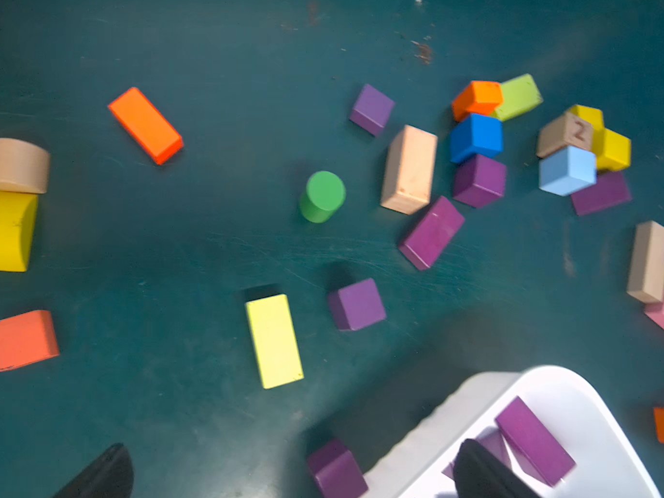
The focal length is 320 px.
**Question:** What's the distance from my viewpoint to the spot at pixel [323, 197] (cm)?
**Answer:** 24 cm.

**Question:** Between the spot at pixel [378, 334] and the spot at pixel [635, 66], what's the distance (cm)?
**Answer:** 44 cm.

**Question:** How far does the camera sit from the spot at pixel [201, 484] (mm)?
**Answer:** 209 mm.

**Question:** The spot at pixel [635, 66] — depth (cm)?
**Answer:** 44 cm.

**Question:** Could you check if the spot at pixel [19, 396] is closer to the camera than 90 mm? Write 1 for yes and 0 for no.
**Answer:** 0

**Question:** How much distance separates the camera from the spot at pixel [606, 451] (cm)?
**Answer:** 25 cm.

